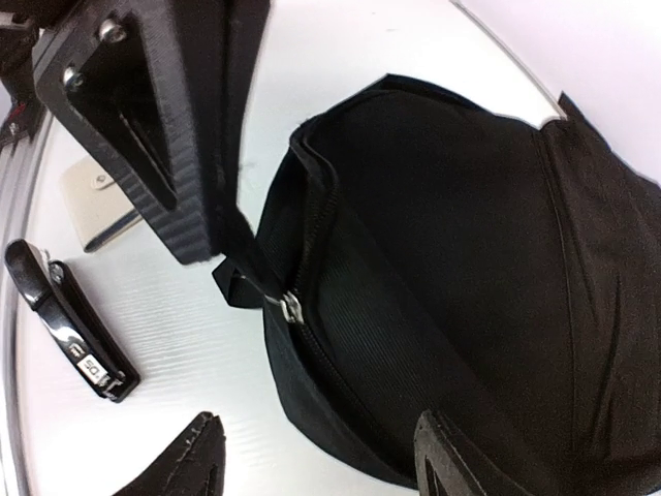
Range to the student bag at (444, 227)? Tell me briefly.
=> From where the picture was taken, the student bag at (444, 227) is about 7.7 in away.
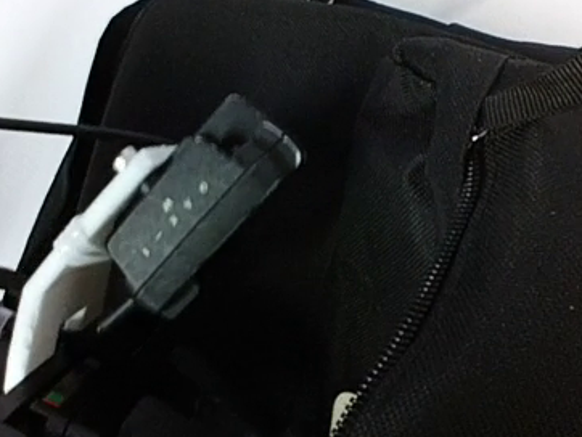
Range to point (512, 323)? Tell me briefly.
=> From where the picture was taken, point (512, 323) is about 4.4 in away.
